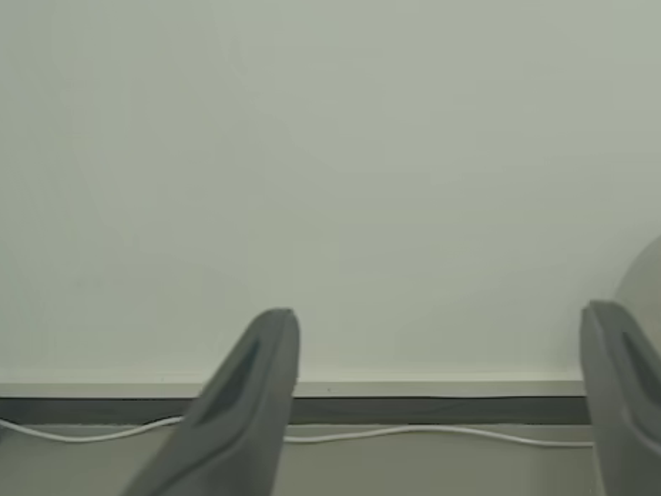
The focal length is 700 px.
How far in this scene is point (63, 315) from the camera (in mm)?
894

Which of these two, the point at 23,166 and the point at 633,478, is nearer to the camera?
the point at 633,478

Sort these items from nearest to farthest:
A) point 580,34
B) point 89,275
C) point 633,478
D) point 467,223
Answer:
point 633,478, point 580,34, point 467,223, point 89,275

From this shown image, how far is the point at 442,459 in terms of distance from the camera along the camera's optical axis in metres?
0.794

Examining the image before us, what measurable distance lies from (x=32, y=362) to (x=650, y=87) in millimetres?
805

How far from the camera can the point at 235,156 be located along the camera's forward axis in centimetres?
72.7

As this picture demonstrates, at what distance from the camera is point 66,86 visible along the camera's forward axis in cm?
73.1

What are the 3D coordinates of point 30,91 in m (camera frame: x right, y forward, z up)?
(-0.295, 0.744, 0.155)

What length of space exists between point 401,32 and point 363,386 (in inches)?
16.51

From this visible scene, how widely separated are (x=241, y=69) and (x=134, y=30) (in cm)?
10.4

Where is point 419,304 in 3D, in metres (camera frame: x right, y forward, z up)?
(0.098, 0.770, -0.062)

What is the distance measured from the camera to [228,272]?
80.5 centimetres

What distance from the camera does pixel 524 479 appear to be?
0.747 m

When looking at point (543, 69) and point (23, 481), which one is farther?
point (23, 481)

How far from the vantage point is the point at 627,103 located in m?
0.602

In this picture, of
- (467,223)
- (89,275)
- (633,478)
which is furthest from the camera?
(89,275)

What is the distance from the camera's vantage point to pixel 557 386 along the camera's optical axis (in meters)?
0.776

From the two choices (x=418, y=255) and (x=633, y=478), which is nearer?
(x=633, y=478)

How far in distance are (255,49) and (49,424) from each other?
1.982 ft

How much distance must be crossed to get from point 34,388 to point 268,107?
0.524 metres

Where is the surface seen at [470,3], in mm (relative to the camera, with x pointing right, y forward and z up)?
(120, 596, 211)

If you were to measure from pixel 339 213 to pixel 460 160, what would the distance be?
0.140 metres

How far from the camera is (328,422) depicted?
876 millimetres
